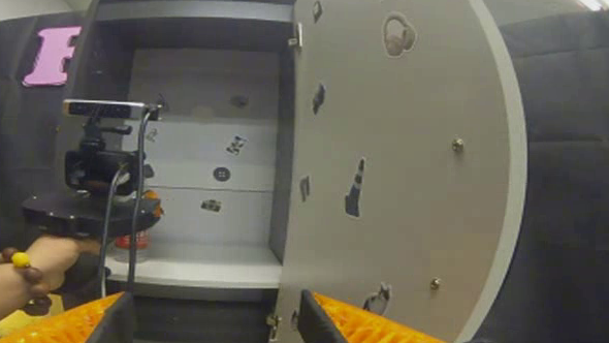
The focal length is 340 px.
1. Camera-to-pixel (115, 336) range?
11.0 centimetres.
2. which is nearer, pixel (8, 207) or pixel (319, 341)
Pixel (319, 341).
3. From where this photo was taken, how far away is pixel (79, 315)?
10.0 centimetres.
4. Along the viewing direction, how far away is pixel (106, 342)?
9.6 centimetres.
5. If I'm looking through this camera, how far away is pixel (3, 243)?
61.3 centimetres.
